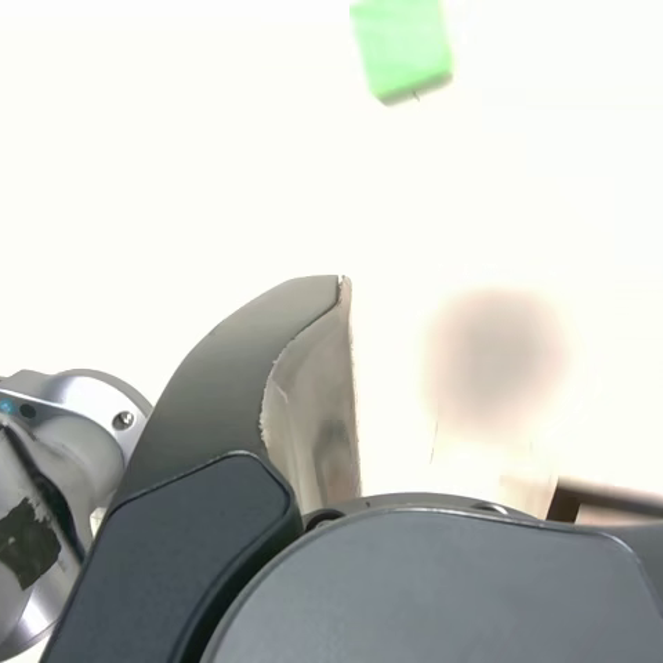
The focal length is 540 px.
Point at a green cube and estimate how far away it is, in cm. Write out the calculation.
Location: (401, 51)
Endpoints: (361, 55), (447, 36)
Size in pixels = sqrt((447 - 361)^2 + (55 - 36)^2) = 88 px
Physical size ≈ 4.1 cm
Distance from the camera = focal length * physical size / size in pixels = 540 * 4.1 / 88 = 25.2 cm
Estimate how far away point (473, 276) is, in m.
0.300
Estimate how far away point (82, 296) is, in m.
0.343
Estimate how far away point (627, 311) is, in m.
0.293
